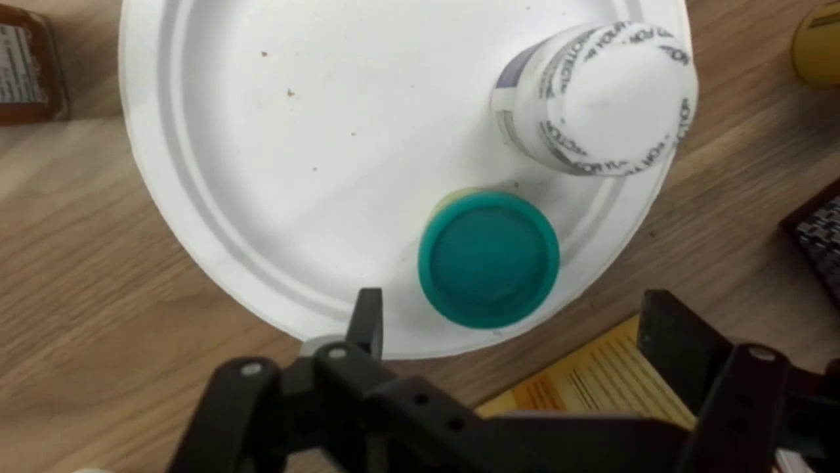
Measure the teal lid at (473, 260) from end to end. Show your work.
Actual size ≈ 5.0 cm
Opposite edges: (417, 260), (559, 260)
Size in the image = 559 − 417 = 142 px
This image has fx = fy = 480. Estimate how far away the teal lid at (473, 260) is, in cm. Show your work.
Depth = focal length × actual size / size in the image = 480 × 5.0 / 142 = 16.9 cm
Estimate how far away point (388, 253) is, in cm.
22.3
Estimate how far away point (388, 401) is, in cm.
9.0
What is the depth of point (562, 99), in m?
0.125
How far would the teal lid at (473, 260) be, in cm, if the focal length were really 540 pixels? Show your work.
Depth = focal length × actual size / size in the image = 540 × 5.0 / 142 = 19.0 cm
